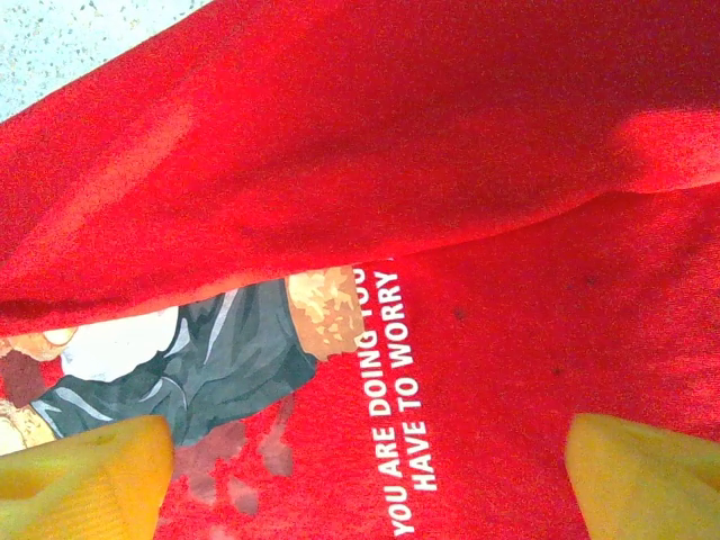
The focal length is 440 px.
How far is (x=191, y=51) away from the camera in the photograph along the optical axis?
0.617 ft

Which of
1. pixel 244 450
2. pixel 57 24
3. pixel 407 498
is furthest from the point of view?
pixel 57 24

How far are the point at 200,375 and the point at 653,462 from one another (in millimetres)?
187

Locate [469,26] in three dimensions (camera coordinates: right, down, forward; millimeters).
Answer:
(36, -83, 145)

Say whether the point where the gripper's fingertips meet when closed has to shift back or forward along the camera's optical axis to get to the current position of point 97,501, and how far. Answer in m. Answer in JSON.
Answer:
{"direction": "back", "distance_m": 0.023}

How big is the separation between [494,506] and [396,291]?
85mm

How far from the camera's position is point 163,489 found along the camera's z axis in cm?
9.2

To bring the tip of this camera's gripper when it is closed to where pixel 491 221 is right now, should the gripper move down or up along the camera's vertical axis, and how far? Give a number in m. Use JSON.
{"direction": "up", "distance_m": 0.052}

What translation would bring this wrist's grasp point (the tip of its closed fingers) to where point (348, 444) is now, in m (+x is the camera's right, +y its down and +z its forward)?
(-0.007, 0.035, 0.087)

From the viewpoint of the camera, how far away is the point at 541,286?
146 mm

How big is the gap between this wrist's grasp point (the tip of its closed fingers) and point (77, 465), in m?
0.053

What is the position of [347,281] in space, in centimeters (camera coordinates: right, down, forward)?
(-0.6, 0.3, 17.4)

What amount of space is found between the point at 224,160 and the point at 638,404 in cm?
17.7

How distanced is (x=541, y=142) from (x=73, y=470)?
0.140m

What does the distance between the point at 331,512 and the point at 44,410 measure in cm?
19.1

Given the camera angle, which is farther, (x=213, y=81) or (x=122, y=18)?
(x=122, y=18)

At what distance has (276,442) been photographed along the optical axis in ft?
0.637

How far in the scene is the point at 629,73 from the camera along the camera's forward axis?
12.8cm

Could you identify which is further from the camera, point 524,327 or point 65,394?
point 65,394

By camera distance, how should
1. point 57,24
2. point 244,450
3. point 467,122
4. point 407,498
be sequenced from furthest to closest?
1. point 57,24
2. point 244,450
3. point 407,498
4. point 467,122

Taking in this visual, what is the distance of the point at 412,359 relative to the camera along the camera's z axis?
0.545 ft

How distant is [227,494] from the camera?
0.208 meters

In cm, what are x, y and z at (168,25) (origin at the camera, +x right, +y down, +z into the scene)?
(-8.9, -11.5, 20.1)

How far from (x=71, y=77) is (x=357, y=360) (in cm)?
21.3

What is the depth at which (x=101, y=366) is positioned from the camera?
237 mm

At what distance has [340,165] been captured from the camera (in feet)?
0.540

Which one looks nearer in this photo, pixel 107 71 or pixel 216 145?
pixel 216 145
